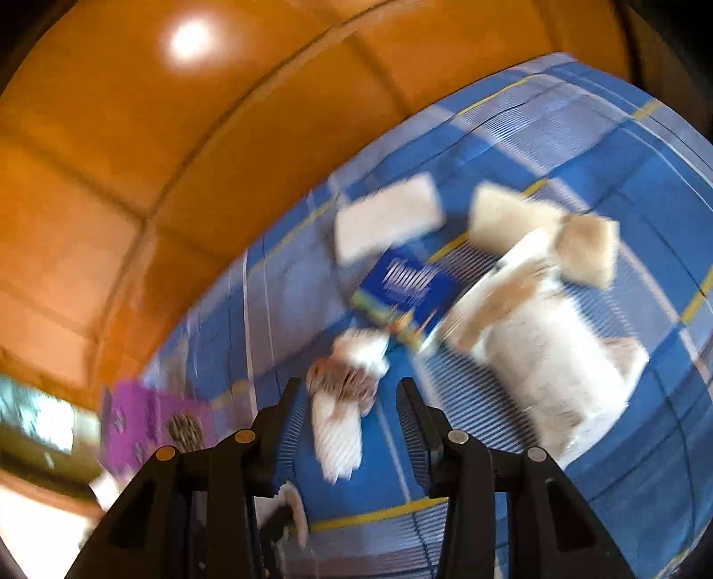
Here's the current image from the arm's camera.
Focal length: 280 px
range to pixel column 461, row 201 (mm) = 206
depth of pixel column 156, row 200 (mm) = 311
straight-line distance pixel column 377, row 294 to pixel column 438, row 89 (mm) = 347
pixel column 377, row 119 depth value (mm) = 319
depth of pixel column 484, row 335 (mm) = 127
